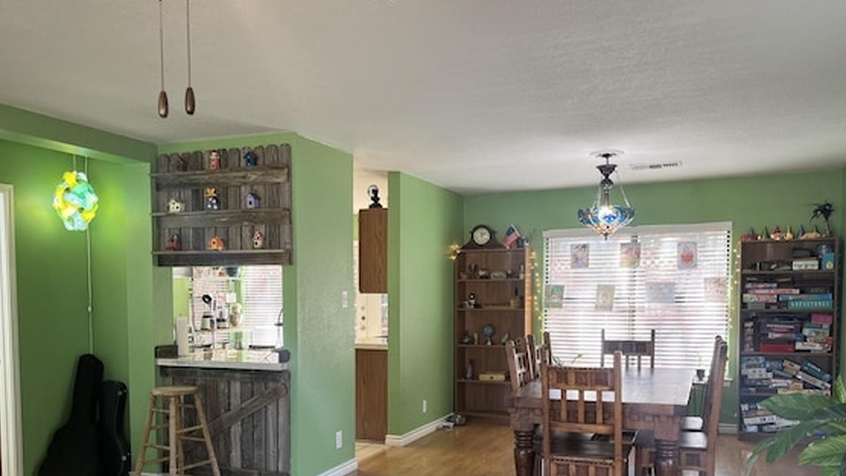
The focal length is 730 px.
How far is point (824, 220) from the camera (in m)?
6.434
